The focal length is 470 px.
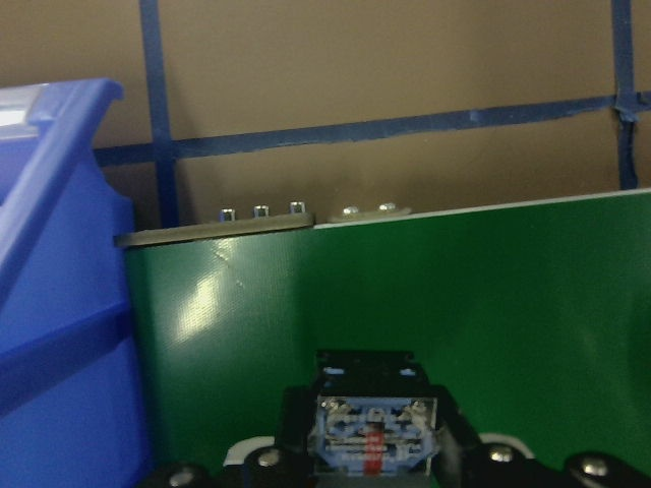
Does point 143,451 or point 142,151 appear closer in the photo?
point 143,451

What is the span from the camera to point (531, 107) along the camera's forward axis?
0.815ft

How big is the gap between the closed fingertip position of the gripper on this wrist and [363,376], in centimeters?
2.9

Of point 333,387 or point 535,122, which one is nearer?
point 333,387

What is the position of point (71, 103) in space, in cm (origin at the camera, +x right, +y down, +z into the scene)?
(-10.5, -5.8, 19.3)

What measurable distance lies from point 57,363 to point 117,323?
0.122 feet

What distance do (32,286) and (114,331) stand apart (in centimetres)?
4.7

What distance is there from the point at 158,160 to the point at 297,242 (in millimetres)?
117

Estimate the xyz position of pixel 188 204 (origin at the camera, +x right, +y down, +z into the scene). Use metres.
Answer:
(-0.076, -0.022, 0.256)

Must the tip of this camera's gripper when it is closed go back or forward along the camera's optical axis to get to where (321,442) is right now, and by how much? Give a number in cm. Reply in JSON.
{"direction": "back", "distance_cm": 4.0}

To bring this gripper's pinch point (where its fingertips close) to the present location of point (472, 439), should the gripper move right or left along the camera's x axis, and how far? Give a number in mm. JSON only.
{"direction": "right", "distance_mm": 23}

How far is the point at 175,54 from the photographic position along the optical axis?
25.2 cm

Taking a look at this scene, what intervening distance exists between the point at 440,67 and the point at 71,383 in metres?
0.224

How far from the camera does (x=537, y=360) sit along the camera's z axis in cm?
18.3

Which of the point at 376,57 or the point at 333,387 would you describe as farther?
the point at 376,57

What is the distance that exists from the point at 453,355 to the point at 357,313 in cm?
4.0

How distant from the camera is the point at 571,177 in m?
0.250

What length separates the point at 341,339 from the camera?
0.604ft

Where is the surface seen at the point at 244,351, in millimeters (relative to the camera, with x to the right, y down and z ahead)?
(-33, 41, 185)

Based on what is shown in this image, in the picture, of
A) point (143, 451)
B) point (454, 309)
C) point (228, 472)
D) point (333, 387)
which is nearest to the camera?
point (228, 472)

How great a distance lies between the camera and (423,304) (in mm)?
183

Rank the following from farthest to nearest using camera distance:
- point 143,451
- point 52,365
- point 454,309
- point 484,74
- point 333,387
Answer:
1. point 484,74
2. point 143,451
3. point 454,309
4. point 52,365
5. point 333,387

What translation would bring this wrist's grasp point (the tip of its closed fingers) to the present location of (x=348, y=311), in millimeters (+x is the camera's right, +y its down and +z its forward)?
(-5, -32, 23)

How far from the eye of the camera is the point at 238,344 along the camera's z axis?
185 mm

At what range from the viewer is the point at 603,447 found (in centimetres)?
18.2

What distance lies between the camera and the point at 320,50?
250 millimetres

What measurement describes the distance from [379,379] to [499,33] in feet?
0.660
